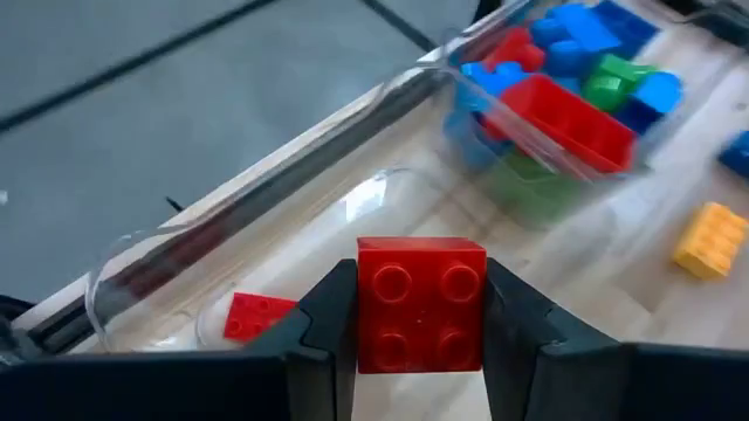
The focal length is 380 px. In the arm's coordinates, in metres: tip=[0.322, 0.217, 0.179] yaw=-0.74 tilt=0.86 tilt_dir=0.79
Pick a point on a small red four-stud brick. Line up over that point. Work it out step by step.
Small red four-stud brick: pixel (419, 302)
Spot straight below the gripper: (411, 279)
Offset right in the picture: about -0.001 m
Offset up in the picture: about -0.012 m
Picture right, in the arm's axes = (cos(yaw), sin(yaw)) = (cos(-0.74), sin(-0.74)) = (0.738, -0.674)
Picture up, in the arm's axes = (-sin(yaw), cos(yaw)) = (0.674, 0.738)
Move = offset right * picture right + offset up * picture up = -0.001 * (0.738, -0.674) + (-0.012) * (0.674, 0.738) = (-0.009, -0.008) m
New position = tip + move = (0.322, 0.217) + (-0.009, -0.008) = (0.313, 0.209) m
Length of the move = sqrt((-0.009)^2 + (-0.008)^2) = 0.012 m
Already lined up (within 0.02 m)? 0.012 < 0.02, so yes
